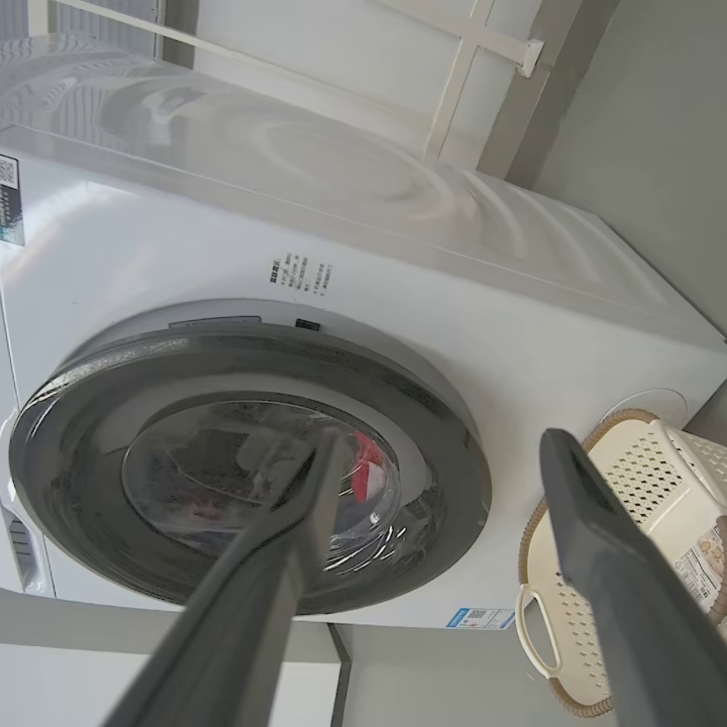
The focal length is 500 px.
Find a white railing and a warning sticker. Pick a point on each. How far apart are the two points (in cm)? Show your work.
White railing: at (470, 28), depth ≈ 104.8 cm
Warning sticker: at (299, 274), depth ≈ 40.2 cm
Offset across the image ≈ 72.8 cm
Depth offset = 104.8 - 40.2 = 64.6 cm
Distance = sqrt(offset across the image^2 + depth offset^2) = sqrt(72.8^2 + 64.6^2) = 97.3 cm
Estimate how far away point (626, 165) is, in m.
0.82
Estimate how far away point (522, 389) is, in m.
0.51
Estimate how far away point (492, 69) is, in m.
1.16
